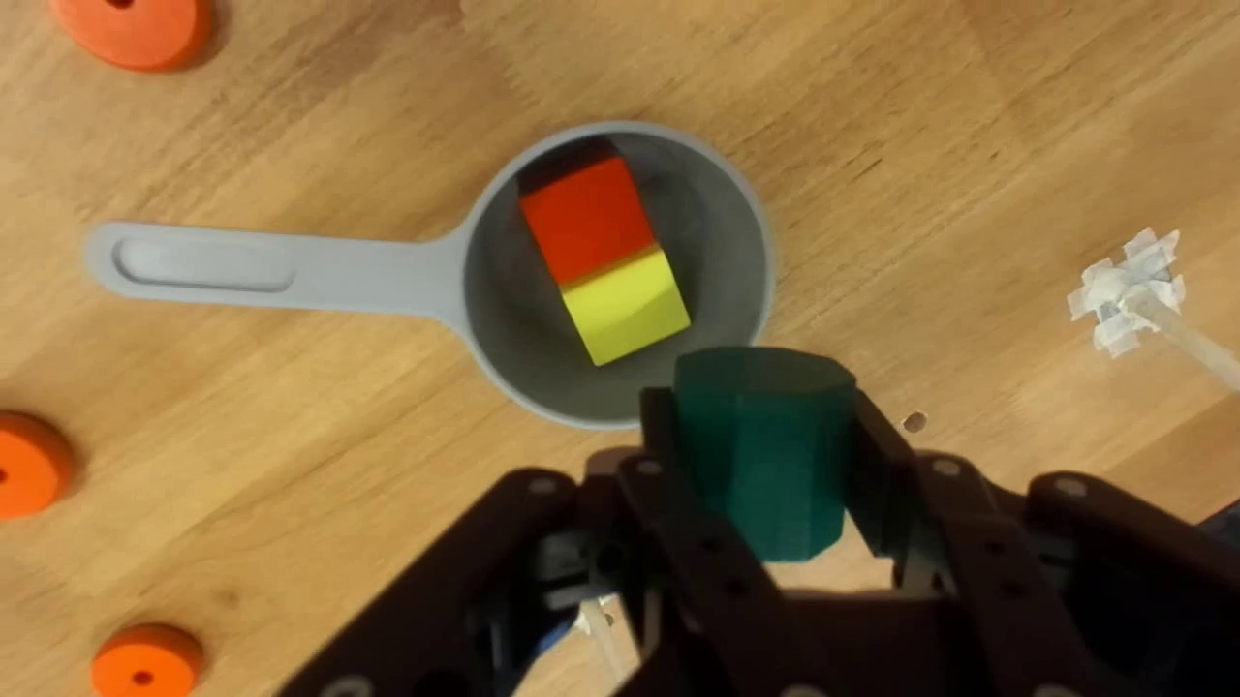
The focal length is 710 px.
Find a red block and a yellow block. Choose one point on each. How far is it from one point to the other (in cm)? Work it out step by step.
Red block: at (583, 211), depth ≈ 20.0 cm
Yellow block: at (626, 306), depth ≈ 21.9 cm
Offset across the image ≈ 2.8 cm
Depth offset = 21.9 − 20.0 = 1.9 cm
Straight-line distance = √(offset across the image² + depth offset²) = √(2.8² + 1.9²) = 3.4 cm
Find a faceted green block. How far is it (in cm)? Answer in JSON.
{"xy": [763, 398], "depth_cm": 14.3}
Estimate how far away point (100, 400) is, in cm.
23.6
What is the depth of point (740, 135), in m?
0.235
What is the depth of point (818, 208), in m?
0.251
